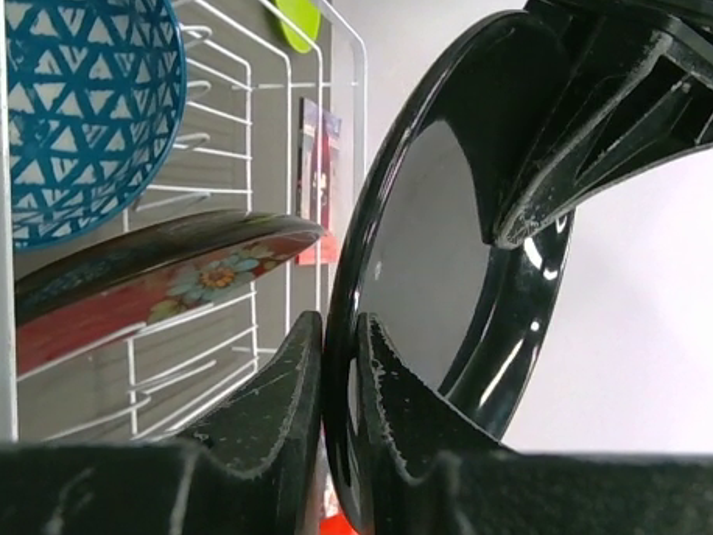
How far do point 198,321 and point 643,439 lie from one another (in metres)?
0.602

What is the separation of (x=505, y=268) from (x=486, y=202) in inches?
1.37

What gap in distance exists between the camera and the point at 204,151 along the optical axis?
455mm

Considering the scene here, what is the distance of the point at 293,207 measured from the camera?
703mm

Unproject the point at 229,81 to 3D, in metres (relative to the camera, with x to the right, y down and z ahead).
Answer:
(-0.108, -0.159, 0.513)

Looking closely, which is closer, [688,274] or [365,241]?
[365,241]

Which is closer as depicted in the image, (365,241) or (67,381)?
(365,241)

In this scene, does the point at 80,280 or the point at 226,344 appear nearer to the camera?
the point at 80,280

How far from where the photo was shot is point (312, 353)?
0.373 ft

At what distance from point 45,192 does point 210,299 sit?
0.382 feet

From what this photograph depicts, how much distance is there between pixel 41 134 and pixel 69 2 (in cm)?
5.1

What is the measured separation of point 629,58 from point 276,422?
154 mm

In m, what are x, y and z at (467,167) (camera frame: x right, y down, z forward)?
(0.036, -0.033, 0.196)

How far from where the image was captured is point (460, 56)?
0.463 ft

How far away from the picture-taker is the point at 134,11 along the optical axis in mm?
209

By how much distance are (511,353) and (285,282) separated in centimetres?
46.1

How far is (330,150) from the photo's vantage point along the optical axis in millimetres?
804

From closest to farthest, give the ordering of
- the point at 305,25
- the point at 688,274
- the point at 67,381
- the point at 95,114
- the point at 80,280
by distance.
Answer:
the point at 80,280, the point at 95,114, the point at 67,381, the point at 305,25, the point at 688,274

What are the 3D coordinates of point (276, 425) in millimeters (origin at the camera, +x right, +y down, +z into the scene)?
(-11, 21, 82)

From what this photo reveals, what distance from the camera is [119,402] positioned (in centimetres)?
39.1

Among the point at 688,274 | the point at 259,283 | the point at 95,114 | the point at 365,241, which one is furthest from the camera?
the point at 688,274

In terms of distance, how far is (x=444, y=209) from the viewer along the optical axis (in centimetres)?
19.3

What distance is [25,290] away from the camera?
179 mm
